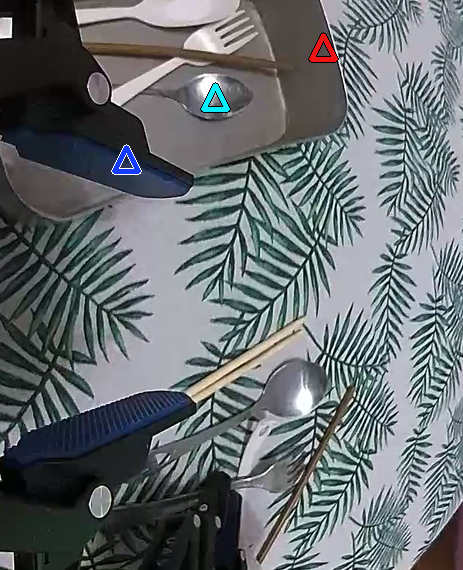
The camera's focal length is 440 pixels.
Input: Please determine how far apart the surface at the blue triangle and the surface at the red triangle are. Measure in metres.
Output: 0.218m
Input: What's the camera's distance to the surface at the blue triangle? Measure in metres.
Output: 0.097m
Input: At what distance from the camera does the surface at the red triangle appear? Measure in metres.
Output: 0.254m
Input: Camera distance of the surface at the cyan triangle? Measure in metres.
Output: 0.247m
